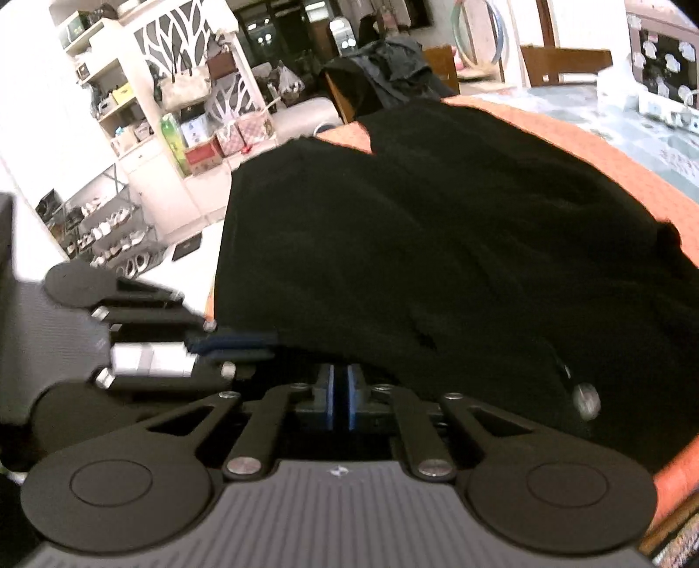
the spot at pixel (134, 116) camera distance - 189.7 centimetres
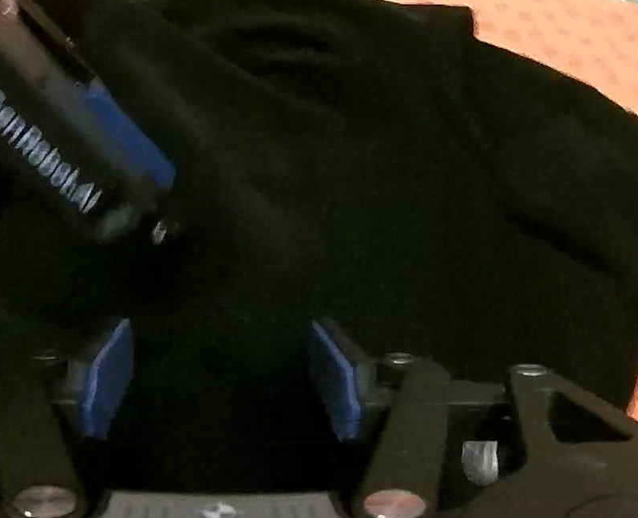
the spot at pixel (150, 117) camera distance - 25.5 centimetres
